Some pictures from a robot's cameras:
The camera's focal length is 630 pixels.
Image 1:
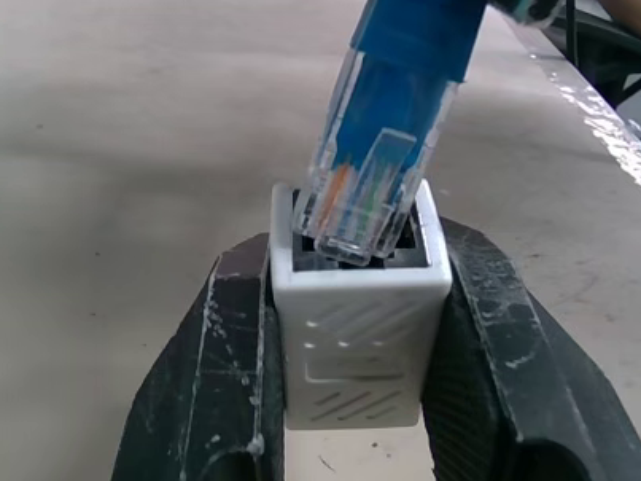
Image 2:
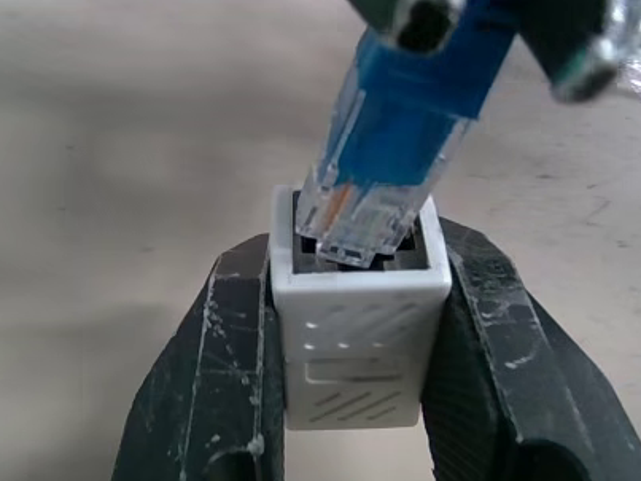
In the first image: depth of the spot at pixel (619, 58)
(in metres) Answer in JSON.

{"value_m": 0.838}

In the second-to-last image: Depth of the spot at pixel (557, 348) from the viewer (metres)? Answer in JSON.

{"value_m": 0.068}

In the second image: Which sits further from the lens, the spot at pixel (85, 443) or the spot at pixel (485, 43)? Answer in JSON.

{"value": "spot at pixel (85, 443)"}

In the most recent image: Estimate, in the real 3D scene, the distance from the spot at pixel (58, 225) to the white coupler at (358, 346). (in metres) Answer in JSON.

{"value_m": 0.073}

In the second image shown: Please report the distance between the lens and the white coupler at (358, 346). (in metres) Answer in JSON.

{"value_m": 0.081}

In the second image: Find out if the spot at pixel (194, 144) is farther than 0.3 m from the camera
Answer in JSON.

{"value": false}

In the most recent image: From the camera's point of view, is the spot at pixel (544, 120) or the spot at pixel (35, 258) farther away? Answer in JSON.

{"value": "spot at pixel (544, 120)"}

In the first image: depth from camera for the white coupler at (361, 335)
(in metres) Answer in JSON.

{"value_m": 0.079}

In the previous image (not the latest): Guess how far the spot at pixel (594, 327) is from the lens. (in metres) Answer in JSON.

{"value_m": 0.176}

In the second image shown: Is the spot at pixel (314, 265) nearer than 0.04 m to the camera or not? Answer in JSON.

{"value": false}

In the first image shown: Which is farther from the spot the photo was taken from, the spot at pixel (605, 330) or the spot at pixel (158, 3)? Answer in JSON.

{"value": "spot at pixel (158, 3)"}

